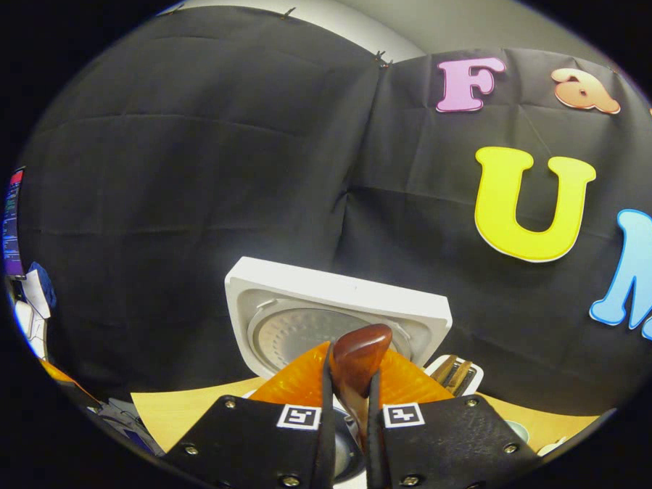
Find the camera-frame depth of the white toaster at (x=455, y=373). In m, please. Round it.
Roughly 0.31m.
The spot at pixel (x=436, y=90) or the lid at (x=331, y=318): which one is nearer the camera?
The lid at (x=331, y=318) is in front.
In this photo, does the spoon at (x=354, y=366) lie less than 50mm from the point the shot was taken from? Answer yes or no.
No.
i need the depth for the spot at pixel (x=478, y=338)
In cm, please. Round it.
It's about 48cm away.
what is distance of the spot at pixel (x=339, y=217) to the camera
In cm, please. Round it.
It's about 96cm away.
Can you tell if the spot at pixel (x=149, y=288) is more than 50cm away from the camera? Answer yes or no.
Yes.
